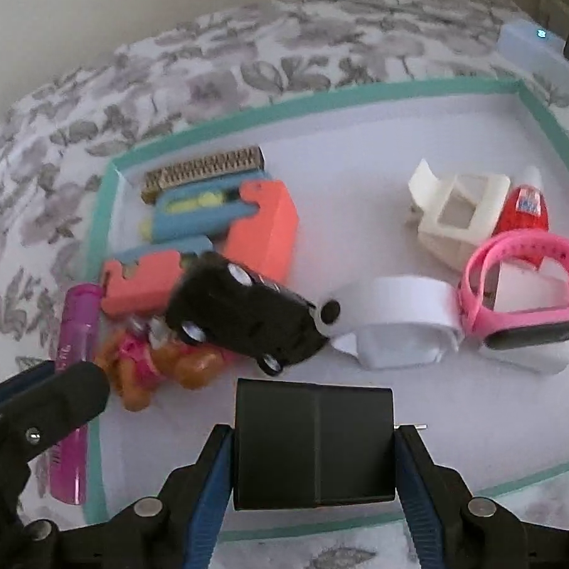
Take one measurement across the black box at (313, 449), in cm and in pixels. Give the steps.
Actual span ≈ 3.9 cm
Edge pixels: (313, 384), (313, 508)
Span in pixels = 508 − 384 = 124 px
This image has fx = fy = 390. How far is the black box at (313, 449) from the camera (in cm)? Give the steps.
Distance = focal length × actual span / span in pixels = 390 × 3.9 / 124 = 12.3 cm
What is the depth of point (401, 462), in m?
0.11
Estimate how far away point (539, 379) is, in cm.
16.2
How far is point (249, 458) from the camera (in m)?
0.11
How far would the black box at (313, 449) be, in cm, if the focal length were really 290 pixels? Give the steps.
Distance = focal length × actual span / span in pixels = 290 × 3.9 / 124 = 9.1 cm
